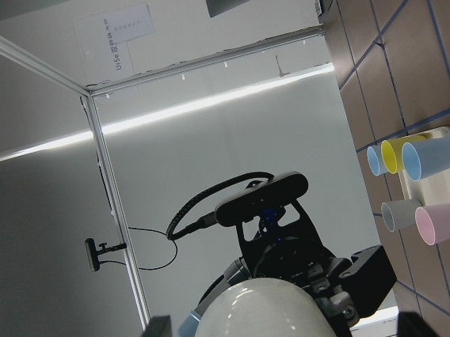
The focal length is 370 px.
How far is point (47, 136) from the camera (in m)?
2.62
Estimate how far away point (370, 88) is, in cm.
105.3
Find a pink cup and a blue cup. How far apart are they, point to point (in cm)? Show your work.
Pink cup: at (440, 221), depth ≈ 68.2 cm
Blue cup: at (426, 157), depth ≈ 66.7 cm
Offset across the image ≈ 12.2 cm
Depth offset = 68.2 − 66.7 = 1.5 cm
Total distance = √(offset across the image² + depth offset²) = √(12.2² + 1.5²) = 12.3 cm
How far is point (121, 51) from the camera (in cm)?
266.5
